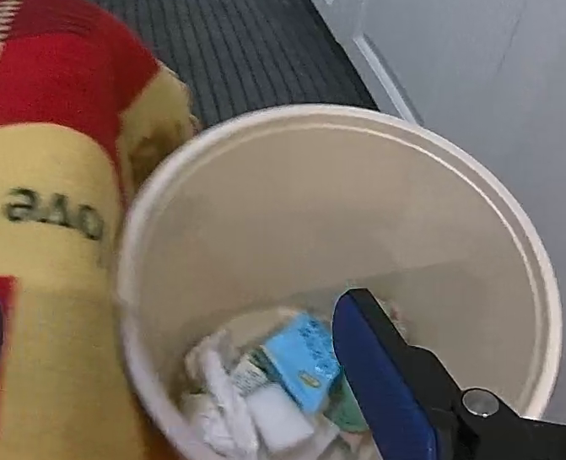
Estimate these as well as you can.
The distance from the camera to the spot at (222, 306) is 46 centimeters.
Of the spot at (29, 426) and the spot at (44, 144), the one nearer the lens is the spot at (29, 426).
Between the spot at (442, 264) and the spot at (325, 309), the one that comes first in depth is the spot at (442, 264).
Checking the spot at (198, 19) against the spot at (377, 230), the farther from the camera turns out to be the spot at (198, 19).
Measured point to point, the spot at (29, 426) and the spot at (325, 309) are 38 centimeters apart.
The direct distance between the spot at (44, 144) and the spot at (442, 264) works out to 30 centimeters.
